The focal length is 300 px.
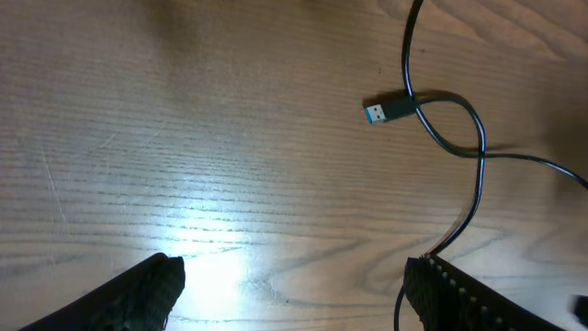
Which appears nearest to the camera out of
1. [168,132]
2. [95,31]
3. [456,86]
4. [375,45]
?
[95,31]

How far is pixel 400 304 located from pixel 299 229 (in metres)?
0.16

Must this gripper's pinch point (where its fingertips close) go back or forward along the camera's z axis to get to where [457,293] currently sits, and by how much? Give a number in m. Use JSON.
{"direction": "back", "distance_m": 0.019}

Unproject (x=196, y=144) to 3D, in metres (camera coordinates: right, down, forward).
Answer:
(-0.066, -0.014, 0.196)

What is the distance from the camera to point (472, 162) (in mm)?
282

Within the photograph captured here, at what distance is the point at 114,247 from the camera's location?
0.20 m

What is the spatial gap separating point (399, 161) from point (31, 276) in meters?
0.28

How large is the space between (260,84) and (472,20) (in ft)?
0.57

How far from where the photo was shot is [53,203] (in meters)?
0.18

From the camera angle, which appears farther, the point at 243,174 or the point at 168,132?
the point at 243,174

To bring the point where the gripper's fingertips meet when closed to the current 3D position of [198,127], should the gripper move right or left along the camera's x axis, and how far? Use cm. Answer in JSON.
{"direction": "left", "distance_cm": 6.2}

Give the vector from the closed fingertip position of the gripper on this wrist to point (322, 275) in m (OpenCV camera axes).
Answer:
(0.024, 0.065, 0.173)

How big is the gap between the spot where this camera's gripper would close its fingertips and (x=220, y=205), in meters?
0.13

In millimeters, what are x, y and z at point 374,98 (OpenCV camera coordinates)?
(59, -51, 226)

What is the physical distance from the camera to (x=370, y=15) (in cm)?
20.3

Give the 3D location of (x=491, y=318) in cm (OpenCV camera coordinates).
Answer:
(4.2, 3.3, 6.3)

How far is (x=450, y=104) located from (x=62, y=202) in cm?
29.2

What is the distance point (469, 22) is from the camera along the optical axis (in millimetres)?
230

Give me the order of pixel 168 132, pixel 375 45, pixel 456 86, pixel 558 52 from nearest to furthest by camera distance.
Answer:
pixel 168 132
pixel 375 45
pixel 456 86
pixel 558 52

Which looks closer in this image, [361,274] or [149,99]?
[149,99]

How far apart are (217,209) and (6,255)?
12.7 centimetres

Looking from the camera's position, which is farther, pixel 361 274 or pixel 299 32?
pixel 361 274

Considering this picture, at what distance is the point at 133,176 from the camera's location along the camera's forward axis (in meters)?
0.19

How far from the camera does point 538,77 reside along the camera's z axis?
273mm

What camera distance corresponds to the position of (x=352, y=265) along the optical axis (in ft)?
0.91

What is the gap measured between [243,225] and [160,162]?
0.248 ft

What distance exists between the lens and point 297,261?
0.835ft
